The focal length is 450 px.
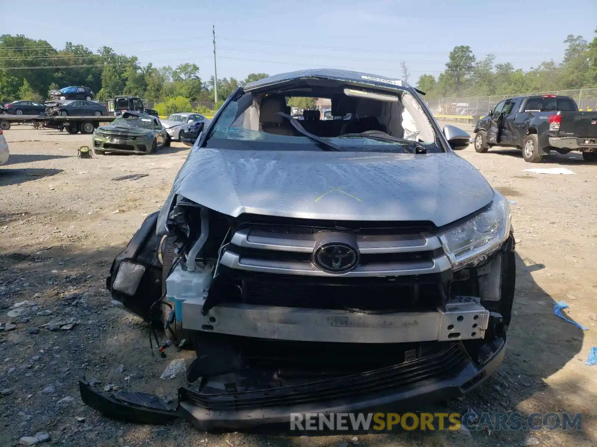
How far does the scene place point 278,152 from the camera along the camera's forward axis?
2.97 meters

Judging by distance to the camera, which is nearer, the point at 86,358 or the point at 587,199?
the point at 86,358

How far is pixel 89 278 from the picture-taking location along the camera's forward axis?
4.29 metres

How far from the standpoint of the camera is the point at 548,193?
8.75 metres

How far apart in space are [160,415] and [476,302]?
65.7 inches

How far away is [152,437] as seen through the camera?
2.24m

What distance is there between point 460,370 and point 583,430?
794 millimetres

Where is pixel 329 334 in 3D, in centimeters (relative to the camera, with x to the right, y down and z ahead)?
(14, 50, 202)

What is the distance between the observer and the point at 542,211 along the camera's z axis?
23.6 feet

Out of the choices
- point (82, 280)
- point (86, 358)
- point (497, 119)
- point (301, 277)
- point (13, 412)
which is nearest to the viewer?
point (301, 277)

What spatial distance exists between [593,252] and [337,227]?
459cm

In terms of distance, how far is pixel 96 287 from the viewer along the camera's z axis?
13.4 feet

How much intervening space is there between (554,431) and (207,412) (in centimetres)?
177

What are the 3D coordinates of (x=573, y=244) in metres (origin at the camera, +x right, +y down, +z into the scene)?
(3.37, 0.26, 5.53)

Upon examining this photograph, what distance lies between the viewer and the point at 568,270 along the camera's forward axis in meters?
4.67

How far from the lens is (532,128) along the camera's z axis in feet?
43.6

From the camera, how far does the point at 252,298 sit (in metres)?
2.11

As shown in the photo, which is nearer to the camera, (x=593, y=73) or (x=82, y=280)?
(x=82, y=280)

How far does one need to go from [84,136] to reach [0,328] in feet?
76.5

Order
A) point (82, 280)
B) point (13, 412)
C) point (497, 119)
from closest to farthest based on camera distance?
point (13, 412) → point (82, 280) → point (497, 119)

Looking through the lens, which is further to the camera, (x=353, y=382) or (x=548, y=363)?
(x=548, y=363)

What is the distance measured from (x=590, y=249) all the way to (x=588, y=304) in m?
1.81

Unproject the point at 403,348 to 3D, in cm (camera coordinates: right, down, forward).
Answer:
(51, 61, 219)
